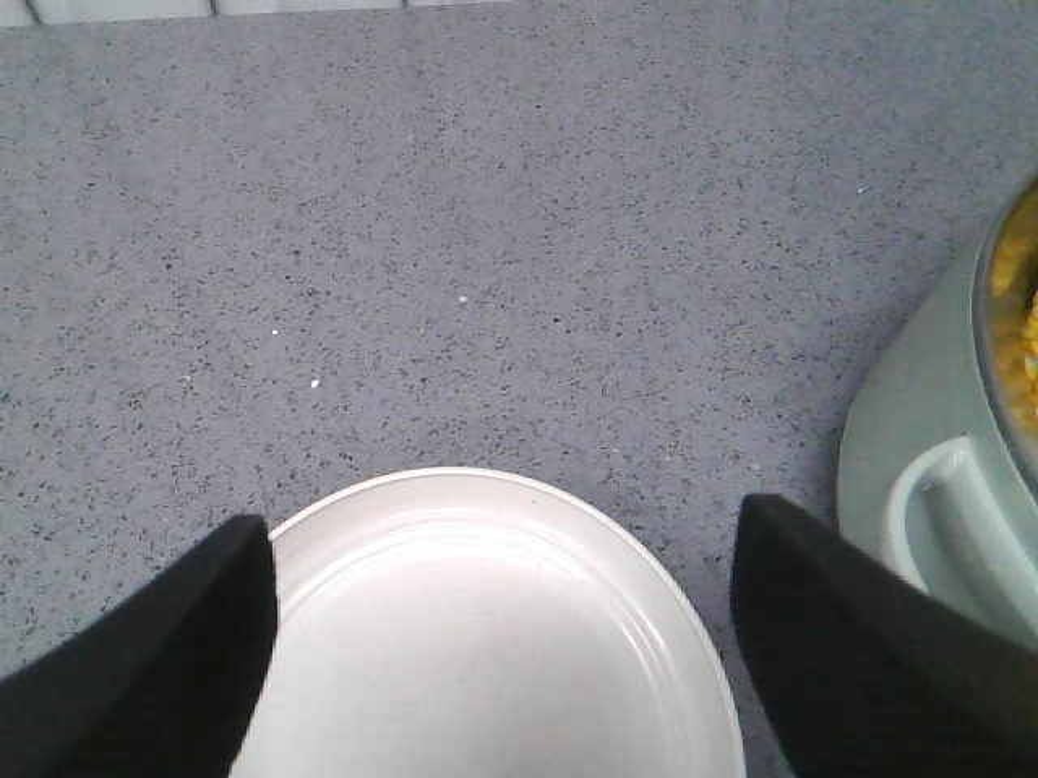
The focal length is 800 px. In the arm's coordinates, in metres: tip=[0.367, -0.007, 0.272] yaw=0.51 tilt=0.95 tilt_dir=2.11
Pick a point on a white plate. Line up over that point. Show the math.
White plate: pixel (480, 631)
Spot straight below the gripper: (510, 742)
Gap right in the image ≈ -0.011 m
Gap up in the image ≈ 0.038 m
Image right, in the arm's axes = (cos(yaw), sin(yaw)) = (cos(0.51), sin(0.51)) = (0.873, 0.488)
Image up, in the arm's axes = (-sin(yaw), cos(yaw)) = (-0.488, 0.873)
Move = gap right * image right + gap up * image up = -0.011 * (0.873, 0.488) + 0.038 * (-0.488, 0.873) = (-0.028, 0.028) m
Goal = tip + move = (0.367, -0.007) + (-0.028, 0.028) = (0.339, 0.021) m
Distance to move = sqrt((-0.028)^2 + 0.028^2) = 0.040 m
Lined up already (within 0.02 m)? 0.040 >= 0.02, so no
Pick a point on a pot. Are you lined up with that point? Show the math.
Pot: pixel (938, 449)
Spot straight below the gripper: (510, 742)
Gap right in the image ≈ 0.118 m
Gap up in the image ≈ 0.057 m
Image right, in the arm's axes = (cos(yaw), sin(yaw)) = (cos(0.51), sin(0.51)) = (0.873, 0.488)
Image up, in the arm's axes = (-sin(yaw), cos(yaw)) = (-0.488, 0.873)
Move = gap right * image right + gap up * image up = 0.118 * (0.873, 0.488) + 0.057 * (-0.488, 0.873) = (0.075, 0.107) m
Goal = tip + move = (0.367, -0.007) + (0.075, 0.107) = (0.442, 0.100) m
Distance to move = sqrt(0.075^2 + 0.107^2) = 0.131 m
Lined up (within 0.02 m)? 0.131 >= 0.02, so no
